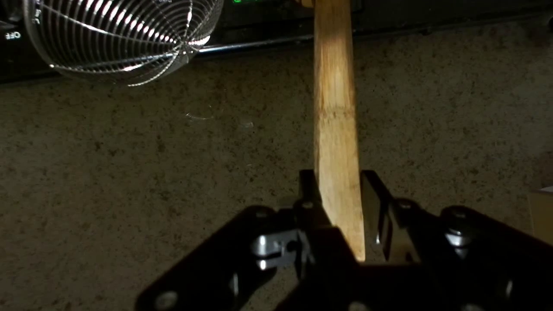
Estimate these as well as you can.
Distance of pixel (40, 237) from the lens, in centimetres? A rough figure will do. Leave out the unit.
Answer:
40
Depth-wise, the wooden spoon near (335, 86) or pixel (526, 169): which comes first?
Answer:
wooden spoon near (335, 86)
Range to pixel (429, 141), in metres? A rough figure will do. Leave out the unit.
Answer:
0.48
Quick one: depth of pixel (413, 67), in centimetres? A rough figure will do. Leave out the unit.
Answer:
47
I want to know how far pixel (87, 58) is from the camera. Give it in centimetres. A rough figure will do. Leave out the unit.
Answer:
31
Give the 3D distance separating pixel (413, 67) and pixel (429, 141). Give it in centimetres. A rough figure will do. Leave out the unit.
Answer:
11
